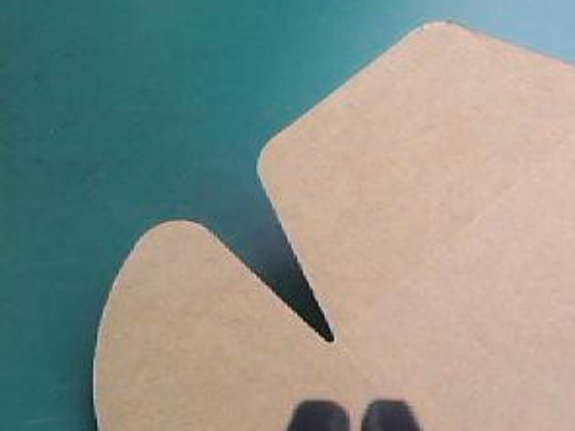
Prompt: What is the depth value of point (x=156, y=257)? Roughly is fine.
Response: ~41 cm

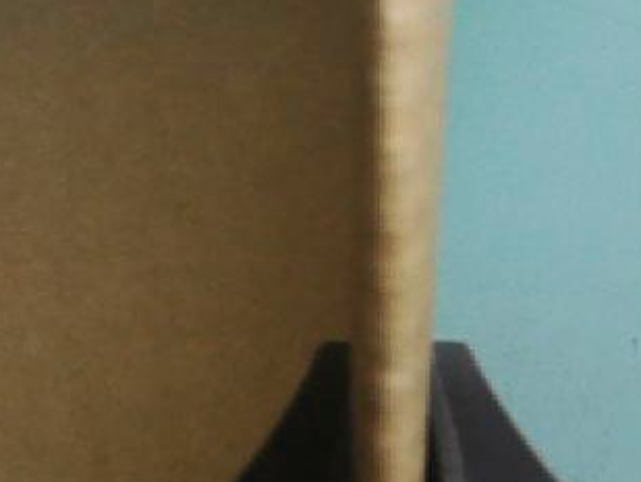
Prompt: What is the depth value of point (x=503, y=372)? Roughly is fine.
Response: ~45 cm

